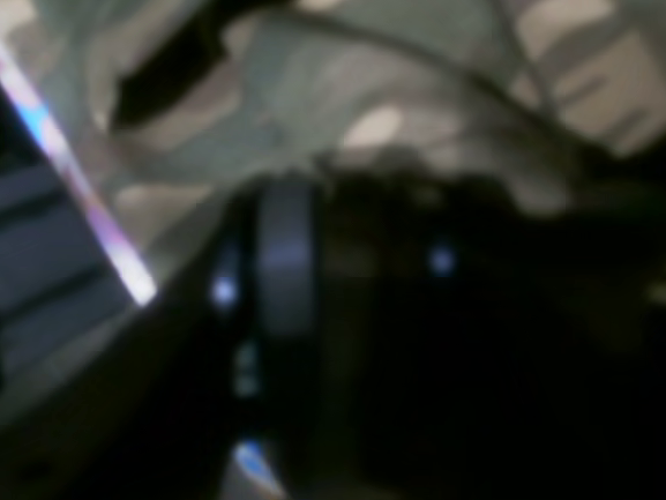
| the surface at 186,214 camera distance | 0.141 metres |
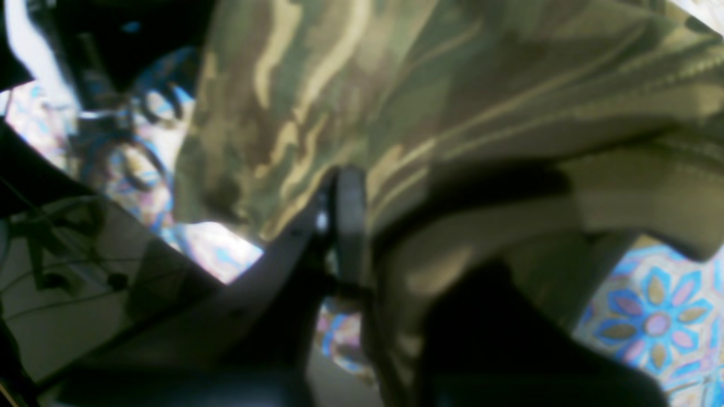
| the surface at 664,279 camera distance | 0.179 metres |
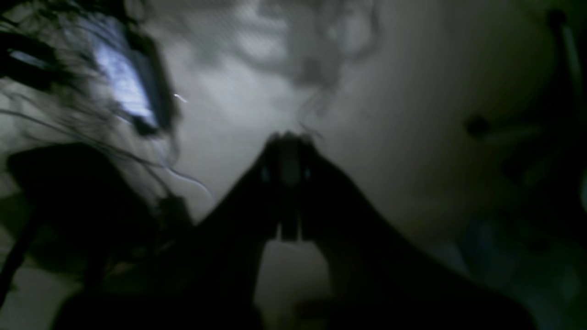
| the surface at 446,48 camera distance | 0.170 metres |
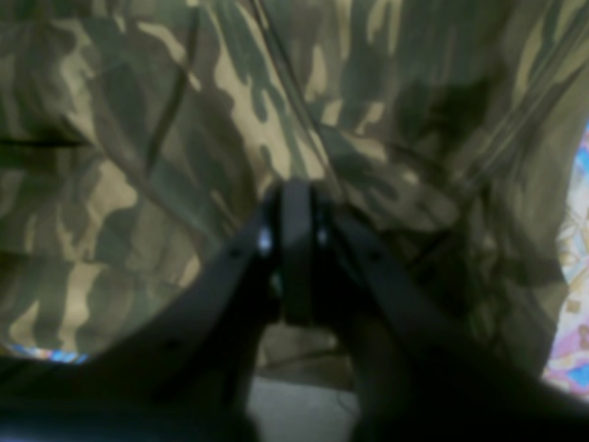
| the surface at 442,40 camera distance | 0.167 metres |
